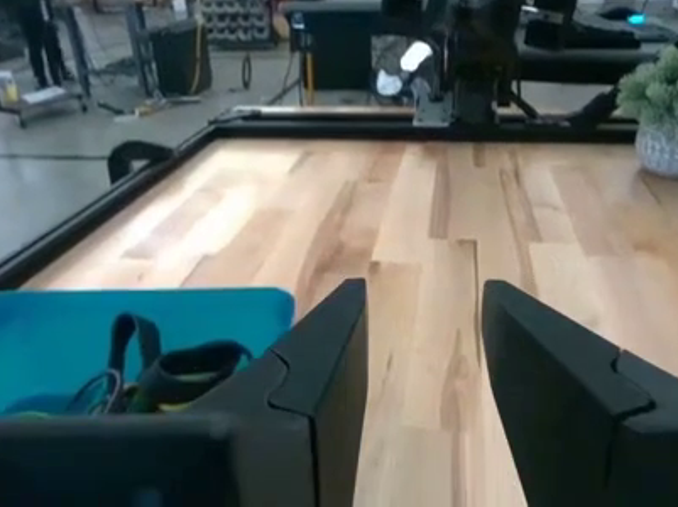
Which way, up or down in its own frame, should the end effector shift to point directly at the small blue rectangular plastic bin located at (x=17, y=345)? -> Down.
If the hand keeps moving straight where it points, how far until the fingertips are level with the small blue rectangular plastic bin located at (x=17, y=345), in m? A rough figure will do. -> 0.16 metres.
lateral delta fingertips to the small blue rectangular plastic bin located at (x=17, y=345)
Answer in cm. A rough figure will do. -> Left 21 centimetres.
